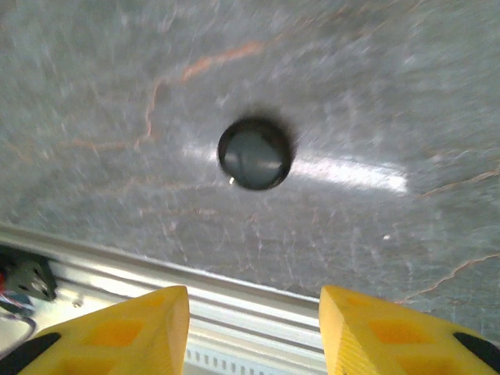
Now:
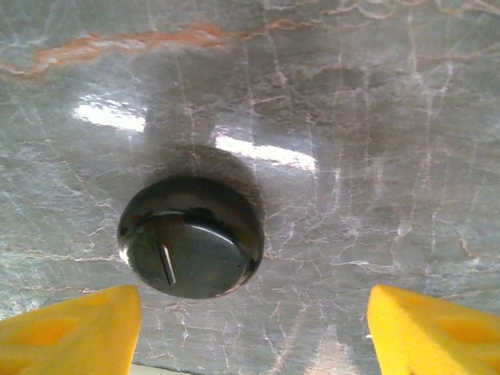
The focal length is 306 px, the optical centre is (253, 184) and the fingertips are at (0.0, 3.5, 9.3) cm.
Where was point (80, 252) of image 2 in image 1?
[198, 180]
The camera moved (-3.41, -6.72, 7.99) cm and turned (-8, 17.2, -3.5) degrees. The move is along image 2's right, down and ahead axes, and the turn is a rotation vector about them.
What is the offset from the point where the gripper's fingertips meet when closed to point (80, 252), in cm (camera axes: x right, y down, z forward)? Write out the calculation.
Match in image 1: (198, 180)
Lens distortion: small
Corrected for the turn = (198, 180) rotated by (8, -17.2, 3.5) degrees = (95, 127)
Shift in y = 127 − 252 = -125 px
Pixels from centre = 127 − 184 = -57 px
Depth = (focal length × move down − pixels from centre × move ahead) / shift = (306 × (-6.72) − (-57) × 7.99) / (-125) = (-2056.32 − (-455.43)) / (-125) = -1600.89 / (-125) = 12.8 cm
Right of the camera = (x − centre x) × depth / focal length = (80 − 253) × 12.8 / 306 = -7.2 cm
Down from the camera = (y − centre y) × depth / focal length = (252 − 184) × 12.8 / 306 = 2.8 cm
From the fingertips = (right, down, depth) − fingertips = (-7.2, 2.8, 12.8) − (0.0, 3.5, 9.3) = (-7.2, -0.7, 3.5) cm
Would the fingertips close on that exact spot? no
